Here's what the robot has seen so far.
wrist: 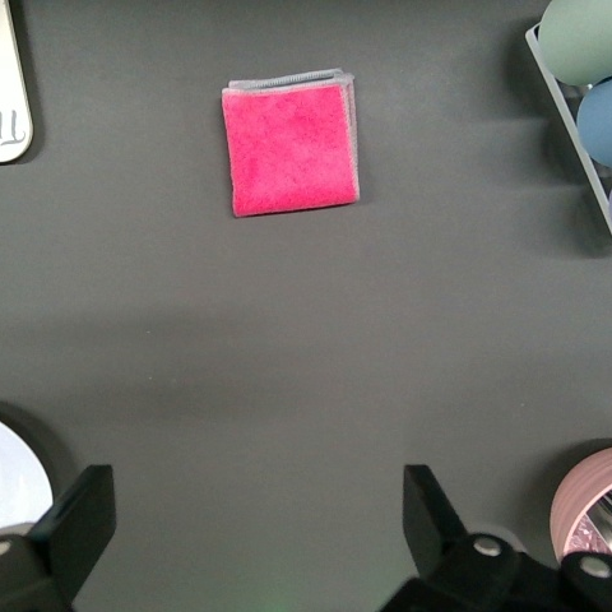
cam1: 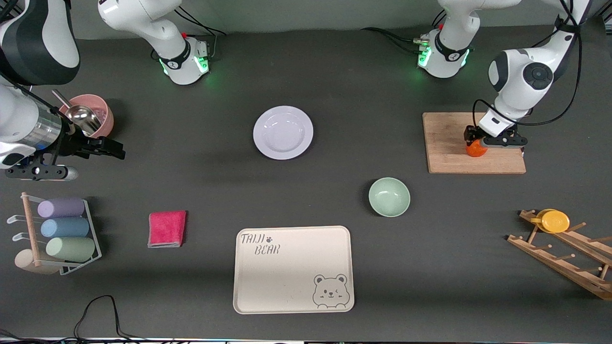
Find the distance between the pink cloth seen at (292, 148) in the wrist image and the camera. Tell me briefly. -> 46.0 cm or so.
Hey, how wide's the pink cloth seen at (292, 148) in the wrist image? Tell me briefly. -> Close to 11.9 cm.
